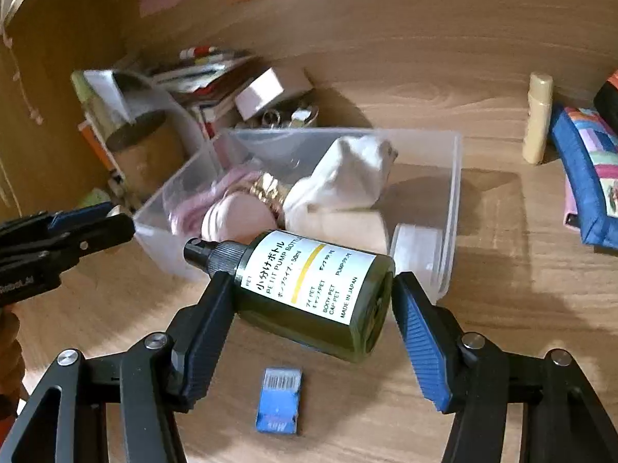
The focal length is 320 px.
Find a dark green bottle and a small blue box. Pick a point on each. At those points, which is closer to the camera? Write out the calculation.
Dark green bottle: pixel (321, 295), depth ≈ 9.7 cm
Small blue box: pixel (278, 409), depth ≈ 17.2 cm
Depths: 9.7 < 17.2
Closer: dark green bottle
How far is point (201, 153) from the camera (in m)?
0.322
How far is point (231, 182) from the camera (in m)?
0.303
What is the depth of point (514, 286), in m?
0.204
